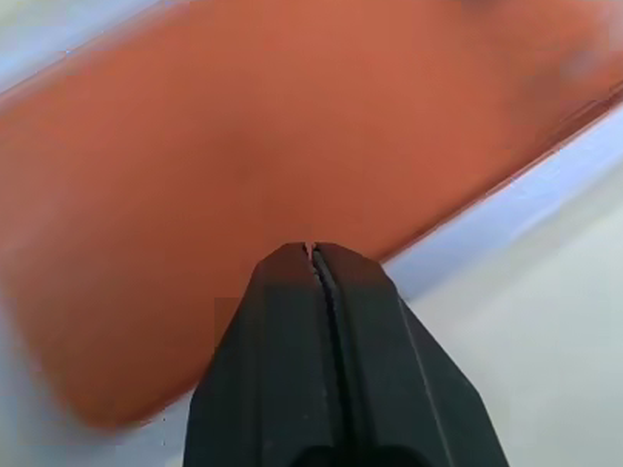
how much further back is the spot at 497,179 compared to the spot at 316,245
Around 2.3 cm.
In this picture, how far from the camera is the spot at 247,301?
Around 7.7 cm.
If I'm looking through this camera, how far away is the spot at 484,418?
Around 6.7 cm.
